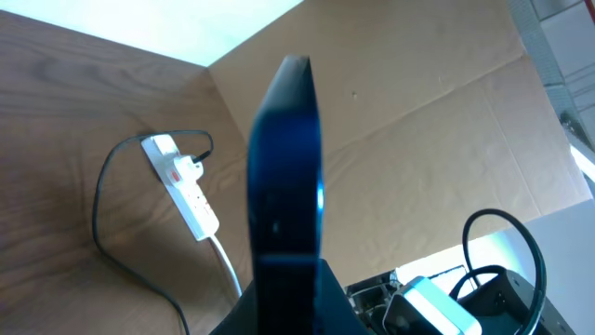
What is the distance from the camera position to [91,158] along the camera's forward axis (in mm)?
429

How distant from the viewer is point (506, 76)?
2.512ft

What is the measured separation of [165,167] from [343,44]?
588 mm

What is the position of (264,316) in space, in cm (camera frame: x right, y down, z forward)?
(-0.7, 2.9, 6.0)

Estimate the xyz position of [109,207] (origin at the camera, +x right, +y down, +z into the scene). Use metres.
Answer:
(-0.266, 0.056, 0.419)

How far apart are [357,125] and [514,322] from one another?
70.6cm

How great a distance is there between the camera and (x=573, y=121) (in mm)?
2965

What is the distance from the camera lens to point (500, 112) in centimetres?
78.5

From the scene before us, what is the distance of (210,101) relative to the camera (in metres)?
0.873

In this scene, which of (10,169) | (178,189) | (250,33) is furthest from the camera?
(250,33)

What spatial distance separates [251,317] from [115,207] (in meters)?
0.448

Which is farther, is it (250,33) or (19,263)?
(250,33)

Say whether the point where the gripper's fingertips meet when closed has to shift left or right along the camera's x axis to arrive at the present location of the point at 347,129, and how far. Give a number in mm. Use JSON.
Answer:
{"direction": "right", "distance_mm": 141}

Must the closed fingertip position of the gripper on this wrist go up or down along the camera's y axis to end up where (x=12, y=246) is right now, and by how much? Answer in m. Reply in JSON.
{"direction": "down", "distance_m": 0.045}

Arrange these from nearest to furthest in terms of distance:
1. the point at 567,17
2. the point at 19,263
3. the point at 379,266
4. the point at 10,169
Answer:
the point at 19,263 → the point at 10,169 → the point at 379,266 → the point at 567,17

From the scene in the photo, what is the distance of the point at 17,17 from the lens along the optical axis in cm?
42.0

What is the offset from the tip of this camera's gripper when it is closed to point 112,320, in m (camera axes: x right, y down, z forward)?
(-0.220, 0.147, 0.259)

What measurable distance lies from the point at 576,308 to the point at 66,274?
4.150 m

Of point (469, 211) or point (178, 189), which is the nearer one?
point (178, 189)

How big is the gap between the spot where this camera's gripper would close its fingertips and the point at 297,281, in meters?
0.040

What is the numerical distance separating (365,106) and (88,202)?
2.282 ft

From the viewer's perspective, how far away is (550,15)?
109.11 inches

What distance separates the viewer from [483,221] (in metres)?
0.854

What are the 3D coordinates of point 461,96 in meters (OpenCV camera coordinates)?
(0.431, -0.190, 0.798)

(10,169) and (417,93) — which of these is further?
(417,93)

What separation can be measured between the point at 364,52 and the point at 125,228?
714 mm

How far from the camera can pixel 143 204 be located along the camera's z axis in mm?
478
